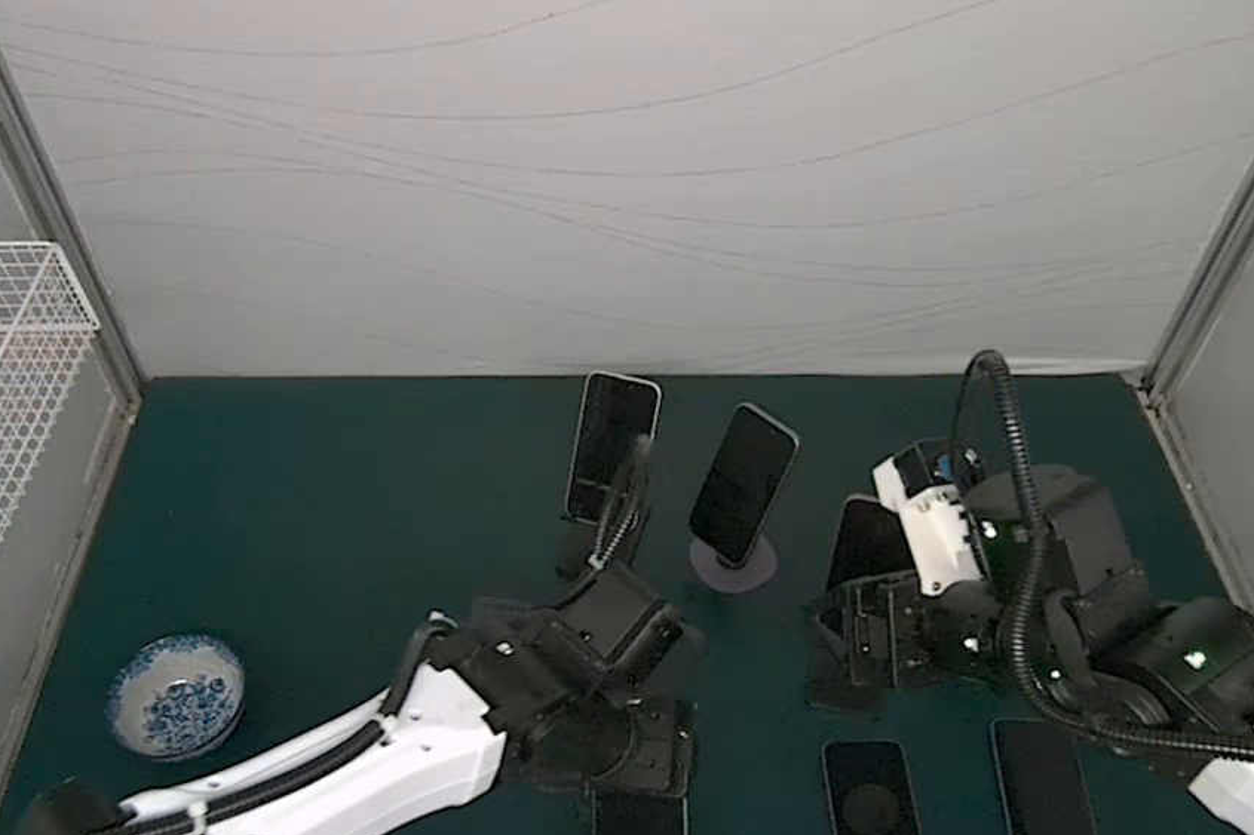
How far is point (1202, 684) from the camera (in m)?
0.50
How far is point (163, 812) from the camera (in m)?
0.46
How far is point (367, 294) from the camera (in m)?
1.16
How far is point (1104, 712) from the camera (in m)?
0.51
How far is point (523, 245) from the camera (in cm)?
115.7
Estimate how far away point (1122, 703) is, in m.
0.51
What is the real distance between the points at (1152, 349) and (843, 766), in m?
0.68
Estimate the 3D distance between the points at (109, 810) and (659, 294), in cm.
83.1
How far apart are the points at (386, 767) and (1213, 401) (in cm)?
106.4
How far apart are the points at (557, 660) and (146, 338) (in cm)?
81.8
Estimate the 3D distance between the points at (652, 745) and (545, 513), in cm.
36.9
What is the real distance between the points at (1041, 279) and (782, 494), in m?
0.43
